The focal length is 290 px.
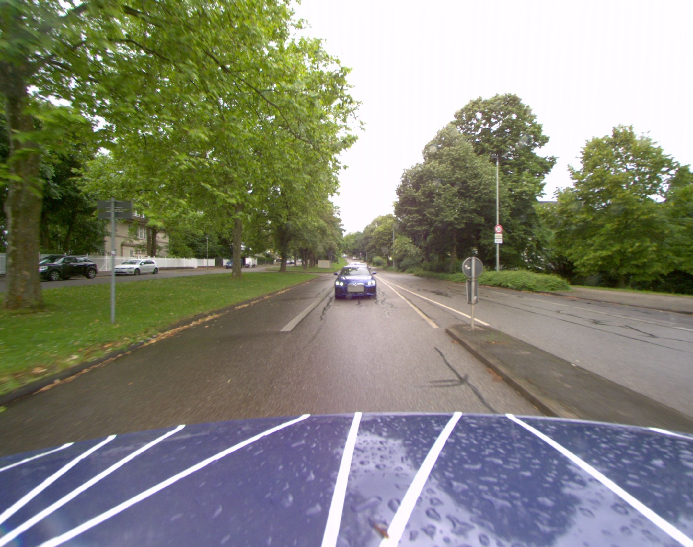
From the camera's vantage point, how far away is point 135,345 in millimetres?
6358

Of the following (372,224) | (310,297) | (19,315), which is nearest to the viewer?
(19,315)

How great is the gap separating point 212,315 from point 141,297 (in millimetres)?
3928

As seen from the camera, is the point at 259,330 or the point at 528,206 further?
the point at 528,206

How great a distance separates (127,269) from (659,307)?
33375mm

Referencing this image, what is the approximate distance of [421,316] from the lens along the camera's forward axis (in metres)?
8.87

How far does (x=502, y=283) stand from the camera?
59.9 feet

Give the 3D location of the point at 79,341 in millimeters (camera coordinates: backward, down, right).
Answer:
(-6162, 1350, -5308)

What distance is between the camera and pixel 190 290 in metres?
14.8

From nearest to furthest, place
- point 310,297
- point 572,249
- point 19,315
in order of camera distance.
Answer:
point 19,315
point 310,297
point 572,249

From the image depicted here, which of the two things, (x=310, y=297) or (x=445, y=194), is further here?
(x=445, y=194)

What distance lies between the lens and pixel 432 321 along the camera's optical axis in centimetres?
805

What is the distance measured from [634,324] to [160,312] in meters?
14.0

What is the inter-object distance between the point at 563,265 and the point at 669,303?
25613 millimetres

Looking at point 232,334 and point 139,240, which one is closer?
point 232,334

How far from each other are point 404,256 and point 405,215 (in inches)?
813

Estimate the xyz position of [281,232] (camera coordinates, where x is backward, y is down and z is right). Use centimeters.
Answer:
(-3289, -461, -708)

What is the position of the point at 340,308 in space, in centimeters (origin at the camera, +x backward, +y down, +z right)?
(-1088, 128, -22)

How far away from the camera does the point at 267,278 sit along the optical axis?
2423 cm

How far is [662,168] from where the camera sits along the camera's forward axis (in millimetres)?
16669

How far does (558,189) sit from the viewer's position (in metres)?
21.0

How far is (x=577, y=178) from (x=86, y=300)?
25950 millimetres

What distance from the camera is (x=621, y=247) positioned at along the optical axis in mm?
17079
